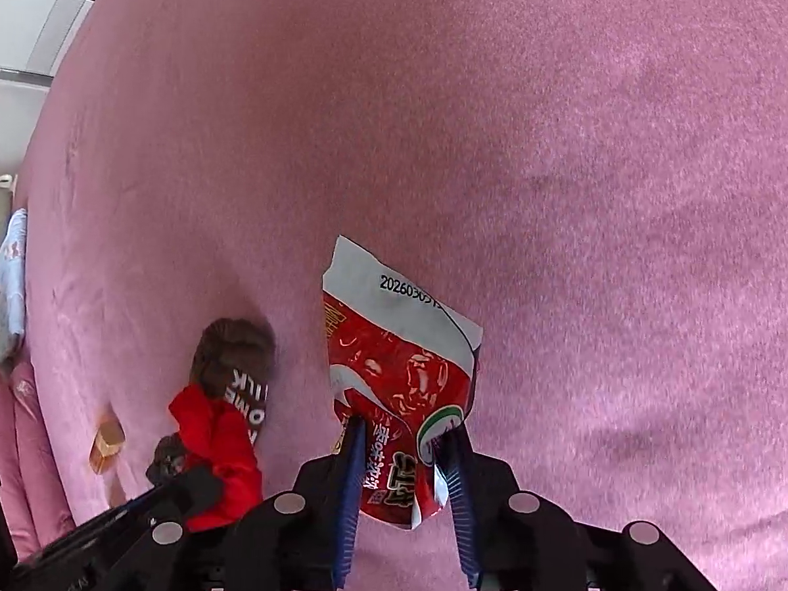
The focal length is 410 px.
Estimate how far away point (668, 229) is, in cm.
10.9
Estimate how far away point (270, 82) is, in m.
0.21
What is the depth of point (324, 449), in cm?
21.0
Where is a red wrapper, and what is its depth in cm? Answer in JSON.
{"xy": [401, 352], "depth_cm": 11.0}
